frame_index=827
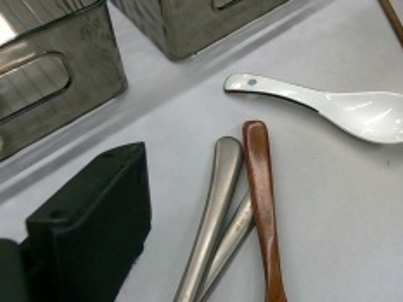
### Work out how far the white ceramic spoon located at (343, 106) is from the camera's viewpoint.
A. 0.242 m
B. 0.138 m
A.

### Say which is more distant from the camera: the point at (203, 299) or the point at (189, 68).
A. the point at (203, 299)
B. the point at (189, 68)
B.

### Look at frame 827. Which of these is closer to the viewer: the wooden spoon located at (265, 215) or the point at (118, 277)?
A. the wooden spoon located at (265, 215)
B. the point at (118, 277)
B.

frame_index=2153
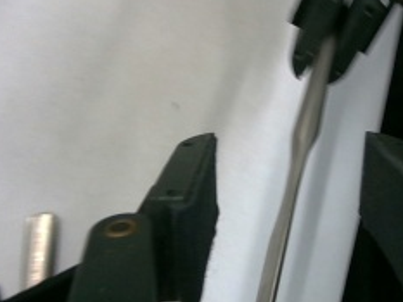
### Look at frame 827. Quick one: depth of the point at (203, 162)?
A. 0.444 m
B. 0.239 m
B.

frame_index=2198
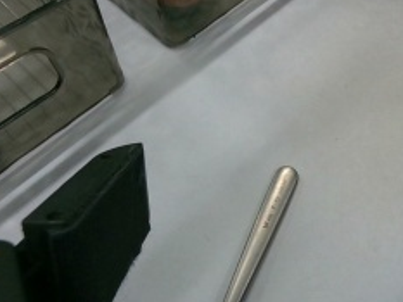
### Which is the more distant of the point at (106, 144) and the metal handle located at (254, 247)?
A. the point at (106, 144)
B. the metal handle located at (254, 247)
A.

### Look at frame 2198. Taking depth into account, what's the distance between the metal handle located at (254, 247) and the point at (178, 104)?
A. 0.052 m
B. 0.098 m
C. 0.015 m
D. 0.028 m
B.

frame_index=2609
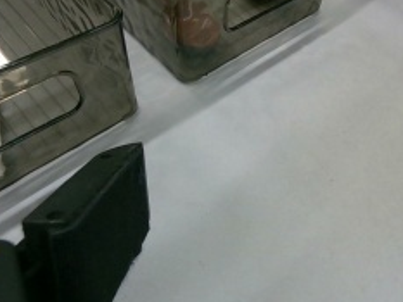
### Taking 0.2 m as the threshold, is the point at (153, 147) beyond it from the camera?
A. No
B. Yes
B.

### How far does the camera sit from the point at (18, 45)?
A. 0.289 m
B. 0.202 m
A.

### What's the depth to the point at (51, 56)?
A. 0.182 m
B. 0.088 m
A.

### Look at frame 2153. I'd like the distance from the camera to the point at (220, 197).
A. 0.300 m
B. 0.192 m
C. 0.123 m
B.

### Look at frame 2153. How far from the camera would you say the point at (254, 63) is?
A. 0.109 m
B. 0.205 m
B.

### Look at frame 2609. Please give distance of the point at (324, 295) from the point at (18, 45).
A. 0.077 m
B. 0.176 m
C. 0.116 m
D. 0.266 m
D.

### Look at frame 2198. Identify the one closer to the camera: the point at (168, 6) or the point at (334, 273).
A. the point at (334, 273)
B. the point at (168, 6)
A.

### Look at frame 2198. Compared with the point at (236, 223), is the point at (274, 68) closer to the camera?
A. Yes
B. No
B.

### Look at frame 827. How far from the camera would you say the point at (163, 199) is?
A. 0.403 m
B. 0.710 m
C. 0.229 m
C.

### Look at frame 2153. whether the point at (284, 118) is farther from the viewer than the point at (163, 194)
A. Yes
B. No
A.

